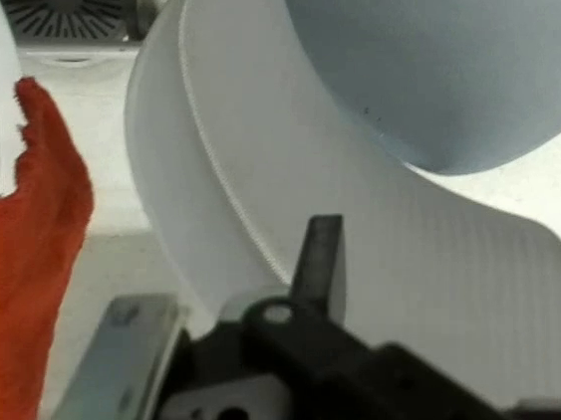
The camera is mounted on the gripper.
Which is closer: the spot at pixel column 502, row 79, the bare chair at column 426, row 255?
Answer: The bare chair at column 426, row 255 is closest.
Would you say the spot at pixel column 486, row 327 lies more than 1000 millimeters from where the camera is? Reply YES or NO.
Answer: NO
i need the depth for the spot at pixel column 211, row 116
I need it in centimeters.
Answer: That's 42 centimeters.
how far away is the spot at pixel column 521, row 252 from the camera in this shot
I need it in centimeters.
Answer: The camera is 65 centimeters from the spot at pixel column 521, row 252.
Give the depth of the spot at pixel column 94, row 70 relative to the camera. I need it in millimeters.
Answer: The spot at pixel column 94, row 70 sits about 1319 millimeters away.
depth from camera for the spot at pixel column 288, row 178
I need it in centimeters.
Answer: Somewhere near 49 centimeters.
